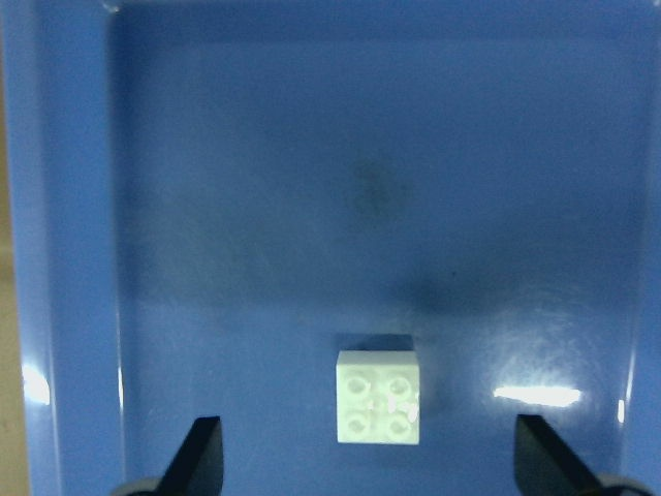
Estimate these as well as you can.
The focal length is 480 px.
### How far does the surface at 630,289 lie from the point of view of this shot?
20.1cm

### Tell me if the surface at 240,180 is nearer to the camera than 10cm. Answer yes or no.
No

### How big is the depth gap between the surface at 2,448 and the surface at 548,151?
3.9cm

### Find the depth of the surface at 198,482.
12.1cm

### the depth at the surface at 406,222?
21.4cm

